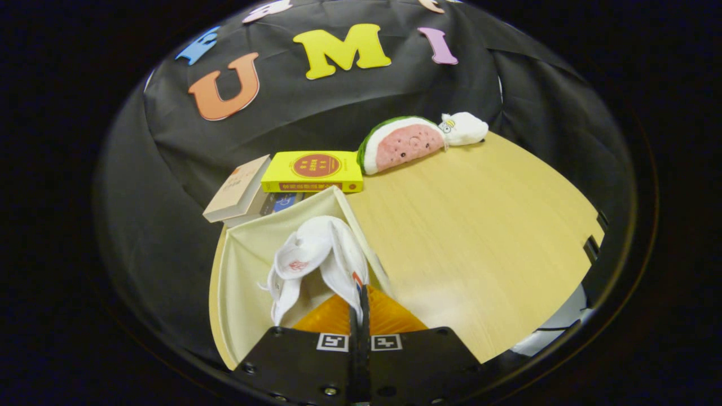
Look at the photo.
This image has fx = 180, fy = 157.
How far back from the lens is the tan book @ <237, 189>?
a. 858 mm b. 408 mm c. 1806 mm
b
Which one is deeper in the image, point <266, 94> or the open box @ <243, 265>?
a. the open box @ <243, 265> b. point <266, 94>
b
Along the viewing direction, how far away is point <406, 195>?
a. 433 mm b. 99 mm c. 207 mm d. 47 mm
a
What's the spatial distance between the tan book @ <237, 189> and the small white plush @ <464, 128>?
a. 2375 mm b. 1314 mm c. 727 mm
c
